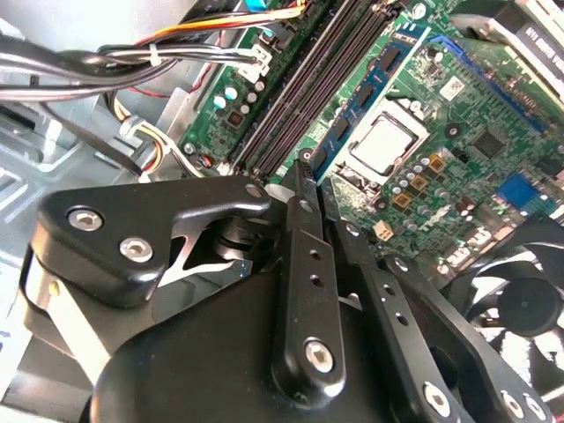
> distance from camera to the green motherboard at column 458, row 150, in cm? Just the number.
25.5
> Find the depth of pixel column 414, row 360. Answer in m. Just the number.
0.074
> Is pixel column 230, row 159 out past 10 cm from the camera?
Yep.
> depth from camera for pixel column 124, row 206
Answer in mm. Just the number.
84
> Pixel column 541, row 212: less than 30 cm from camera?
Yep.
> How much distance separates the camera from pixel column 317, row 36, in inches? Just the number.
7.9
